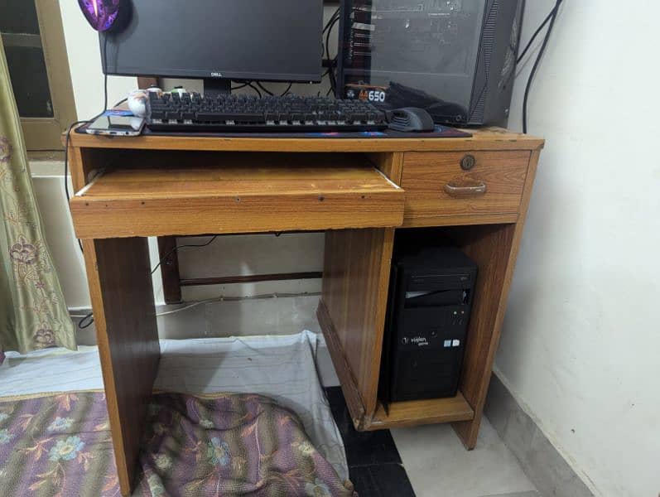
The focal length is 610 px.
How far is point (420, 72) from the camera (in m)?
1.379
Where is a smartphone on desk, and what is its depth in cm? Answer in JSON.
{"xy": [117, 126], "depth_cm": 106.6}
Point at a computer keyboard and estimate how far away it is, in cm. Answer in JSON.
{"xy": [259, 114], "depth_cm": 114.9}
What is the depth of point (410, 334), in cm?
139.7
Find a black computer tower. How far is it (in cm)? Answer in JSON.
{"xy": [426, 323], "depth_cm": 139.3}
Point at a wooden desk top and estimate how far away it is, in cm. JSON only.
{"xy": [315, 144], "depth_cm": 113.7}
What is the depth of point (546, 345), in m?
1.428
